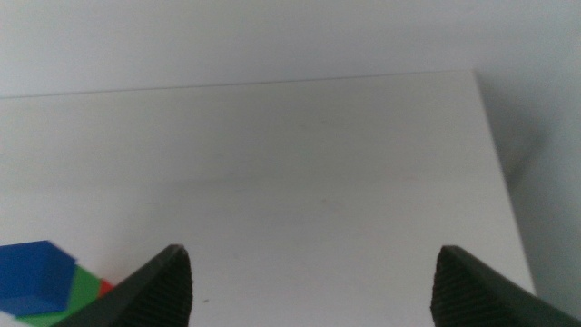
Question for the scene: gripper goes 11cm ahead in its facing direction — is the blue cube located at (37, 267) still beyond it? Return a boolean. true
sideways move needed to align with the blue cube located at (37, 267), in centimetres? left by 22.6cm
